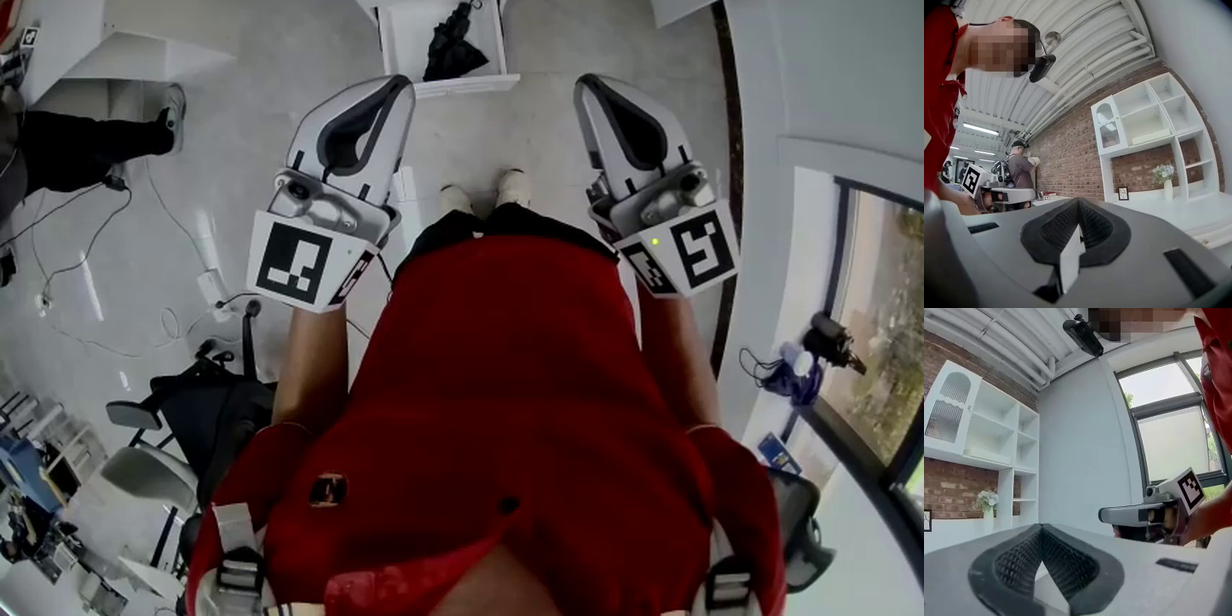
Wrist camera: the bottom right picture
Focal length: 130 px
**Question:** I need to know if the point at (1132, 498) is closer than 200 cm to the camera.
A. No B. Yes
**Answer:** B

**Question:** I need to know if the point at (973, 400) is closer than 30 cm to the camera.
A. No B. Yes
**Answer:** A

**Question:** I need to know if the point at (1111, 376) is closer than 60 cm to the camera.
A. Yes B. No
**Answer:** B

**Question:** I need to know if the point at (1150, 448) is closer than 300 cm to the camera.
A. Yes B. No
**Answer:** A

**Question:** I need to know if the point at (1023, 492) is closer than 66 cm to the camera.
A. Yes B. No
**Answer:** B

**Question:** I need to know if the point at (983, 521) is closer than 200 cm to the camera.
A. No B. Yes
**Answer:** B

